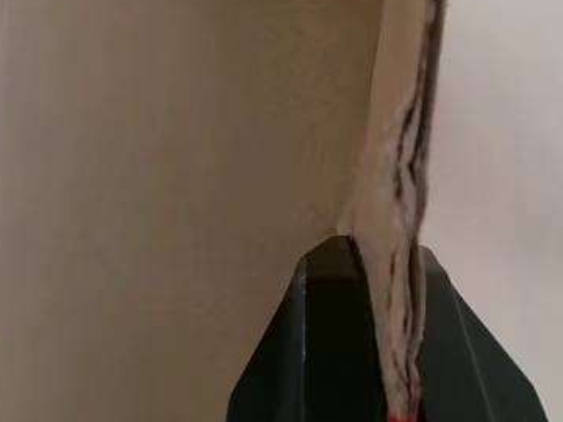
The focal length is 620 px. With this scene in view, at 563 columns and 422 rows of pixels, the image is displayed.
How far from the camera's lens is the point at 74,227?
0.433ft

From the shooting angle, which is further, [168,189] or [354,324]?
[168,189]

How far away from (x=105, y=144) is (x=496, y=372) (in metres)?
0.092

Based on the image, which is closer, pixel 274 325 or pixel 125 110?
pixel 274 325

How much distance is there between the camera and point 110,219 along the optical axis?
0.129 m

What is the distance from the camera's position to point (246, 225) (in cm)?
12.0

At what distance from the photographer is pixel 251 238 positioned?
12.0 centimetres

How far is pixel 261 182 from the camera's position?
0.119 meters

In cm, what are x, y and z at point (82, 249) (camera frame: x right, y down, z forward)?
(-4.1, 0.8, 13.1)

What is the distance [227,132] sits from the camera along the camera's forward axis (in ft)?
0.394

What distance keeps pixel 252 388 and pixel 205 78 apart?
7.2 centimetres

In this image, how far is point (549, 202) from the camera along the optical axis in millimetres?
141

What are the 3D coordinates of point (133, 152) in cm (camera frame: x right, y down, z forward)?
(-3.0, -1.2, 12.7)

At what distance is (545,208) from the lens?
14.1 cm

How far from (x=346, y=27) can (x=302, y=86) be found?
0.013m

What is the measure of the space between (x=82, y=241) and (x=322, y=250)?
0.186 feet

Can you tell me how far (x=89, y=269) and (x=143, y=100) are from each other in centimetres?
3.6

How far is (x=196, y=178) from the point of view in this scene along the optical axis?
123mm

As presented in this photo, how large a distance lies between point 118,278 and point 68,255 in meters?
0.013

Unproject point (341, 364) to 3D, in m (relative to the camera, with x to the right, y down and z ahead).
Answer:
(0.006, 0.016, 0.065)

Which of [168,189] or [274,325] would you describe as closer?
[274,325]
